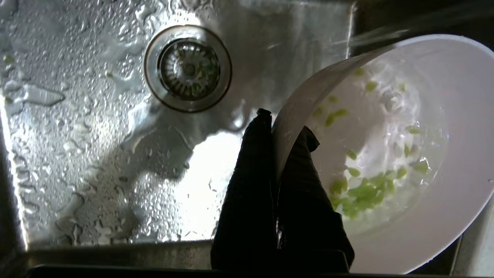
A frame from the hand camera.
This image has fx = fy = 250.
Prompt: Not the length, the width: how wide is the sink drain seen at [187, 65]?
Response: That'd be about 4.5 inches.

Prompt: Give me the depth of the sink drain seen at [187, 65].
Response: It's roughly 13.4 inches from the lens.

